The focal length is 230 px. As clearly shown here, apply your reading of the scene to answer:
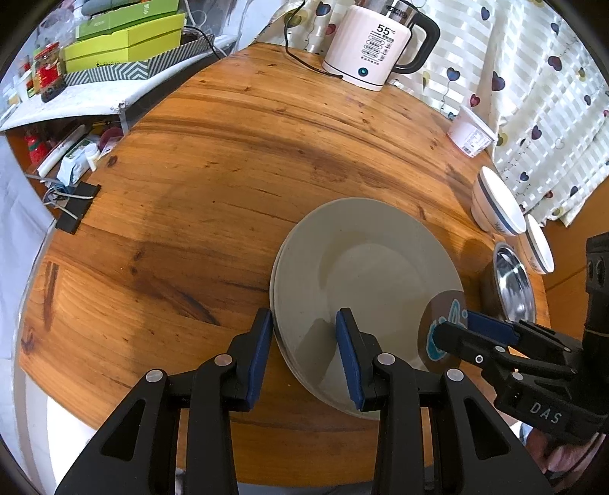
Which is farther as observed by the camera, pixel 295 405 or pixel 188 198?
pixel 188 198

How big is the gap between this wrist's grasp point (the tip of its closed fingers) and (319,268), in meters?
0.030

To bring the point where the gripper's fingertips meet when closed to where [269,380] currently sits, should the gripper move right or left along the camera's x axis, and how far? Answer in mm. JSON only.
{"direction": "left", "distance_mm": 20}

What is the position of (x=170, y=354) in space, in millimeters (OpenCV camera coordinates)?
(-79, 60, 115)

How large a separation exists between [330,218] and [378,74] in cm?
42.6

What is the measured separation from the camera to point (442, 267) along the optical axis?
16.4cm

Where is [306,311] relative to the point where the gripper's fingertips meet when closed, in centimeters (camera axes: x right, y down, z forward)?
(0.3, -0.4, -0.5)

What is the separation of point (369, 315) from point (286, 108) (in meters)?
0.260

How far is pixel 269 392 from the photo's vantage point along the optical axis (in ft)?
0.399

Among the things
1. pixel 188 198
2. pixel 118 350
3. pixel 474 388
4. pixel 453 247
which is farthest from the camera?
pixel 453 247

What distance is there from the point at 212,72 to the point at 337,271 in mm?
365

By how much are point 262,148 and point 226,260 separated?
121 millimetres

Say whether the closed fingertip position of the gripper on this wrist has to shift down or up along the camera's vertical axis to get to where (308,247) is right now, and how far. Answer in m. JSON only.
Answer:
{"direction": "up", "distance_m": 0.039}

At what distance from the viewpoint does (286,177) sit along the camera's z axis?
0.199 metres

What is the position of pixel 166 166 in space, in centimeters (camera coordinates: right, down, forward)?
(-11.9, -7.7, 16.9)

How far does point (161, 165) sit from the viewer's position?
0.169 meters

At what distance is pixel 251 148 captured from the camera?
0.669ft

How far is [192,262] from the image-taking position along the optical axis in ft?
0.470

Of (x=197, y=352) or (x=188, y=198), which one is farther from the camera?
(x=188, y=198)

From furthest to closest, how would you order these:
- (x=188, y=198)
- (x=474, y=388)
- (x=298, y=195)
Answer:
(x=298, y=195), (x=188, y=198), (x=474, y=388)

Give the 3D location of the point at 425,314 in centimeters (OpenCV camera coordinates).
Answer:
(8.9, 4.3, 14.9)

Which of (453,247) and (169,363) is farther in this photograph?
(453,247)

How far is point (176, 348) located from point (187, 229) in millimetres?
83

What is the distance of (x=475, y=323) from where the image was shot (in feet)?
0.465

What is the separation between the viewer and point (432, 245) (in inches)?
6.65

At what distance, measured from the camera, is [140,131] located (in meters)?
0.180

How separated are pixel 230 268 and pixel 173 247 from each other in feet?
0.143
